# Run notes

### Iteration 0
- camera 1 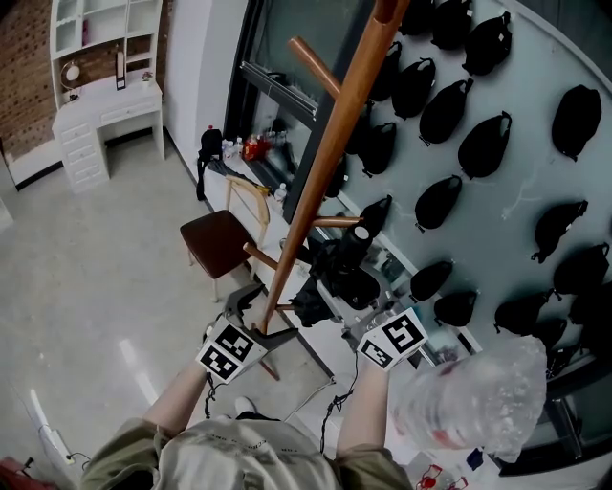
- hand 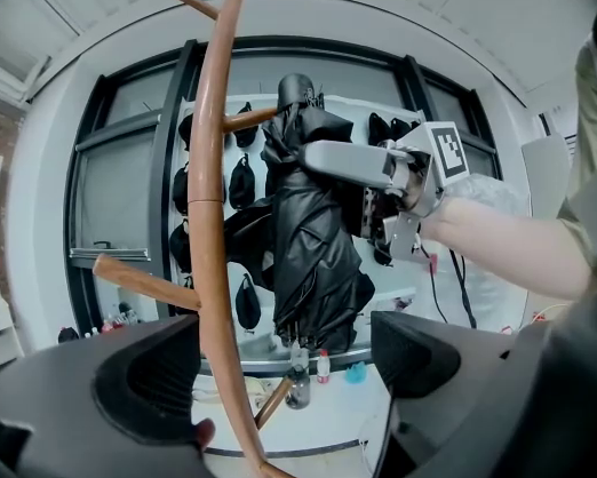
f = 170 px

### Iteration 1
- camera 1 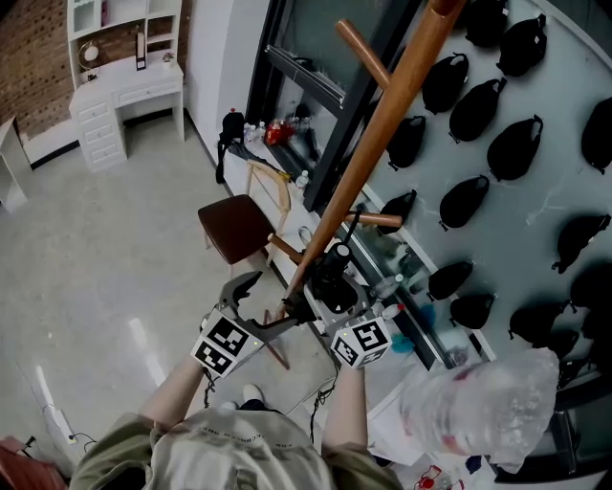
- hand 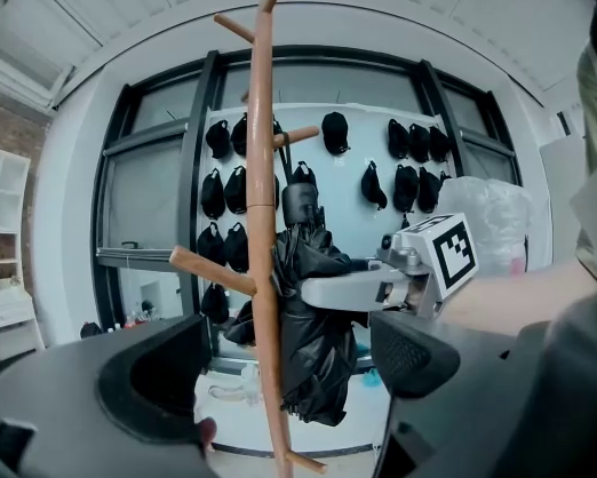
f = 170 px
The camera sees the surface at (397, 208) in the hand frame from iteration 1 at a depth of 0.91 m.
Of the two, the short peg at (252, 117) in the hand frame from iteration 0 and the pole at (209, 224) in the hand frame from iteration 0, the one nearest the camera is the pole.
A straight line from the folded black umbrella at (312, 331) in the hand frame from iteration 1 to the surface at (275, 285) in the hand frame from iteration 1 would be 0.06 m long.
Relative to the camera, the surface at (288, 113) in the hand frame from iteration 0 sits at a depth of 0.14 m.
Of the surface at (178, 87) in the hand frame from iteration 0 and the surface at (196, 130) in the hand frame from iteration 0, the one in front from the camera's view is the surface at (196, 130) in the hand frame from iteration 0.
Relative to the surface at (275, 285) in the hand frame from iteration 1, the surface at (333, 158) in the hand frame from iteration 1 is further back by 0.74 m.
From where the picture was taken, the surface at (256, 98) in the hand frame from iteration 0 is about 0.82 m away.
